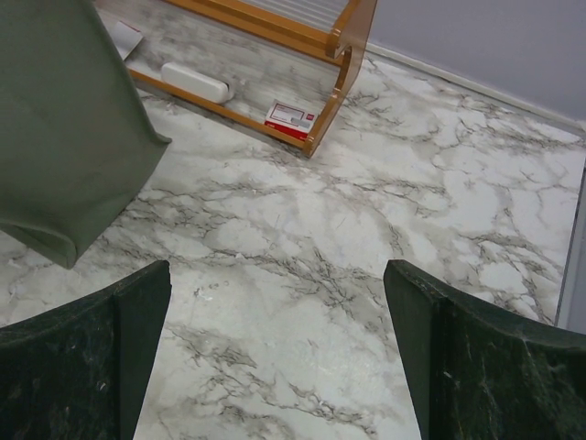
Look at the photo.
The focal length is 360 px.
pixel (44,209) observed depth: 36.5 centimetres.
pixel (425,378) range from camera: 10.7 centimetres.
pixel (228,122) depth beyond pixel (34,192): 18.9 centimetres.
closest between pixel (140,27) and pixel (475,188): Pixel (475,188).
